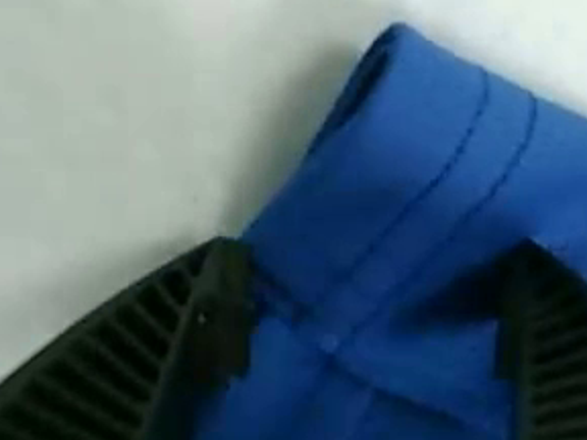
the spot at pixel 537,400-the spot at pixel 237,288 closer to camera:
the spot at pixel 537,400
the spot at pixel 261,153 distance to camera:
4.5 inches
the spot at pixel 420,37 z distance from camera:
4.4 inches
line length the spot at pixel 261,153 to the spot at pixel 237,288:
0.7 inches
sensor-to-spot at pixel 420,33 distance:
4.4 inches
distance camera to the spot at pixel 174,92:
4.4 inches
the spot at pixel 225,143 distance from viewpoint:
4.5 inches
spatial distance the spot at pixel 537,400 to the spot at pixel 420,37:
1.7 inches
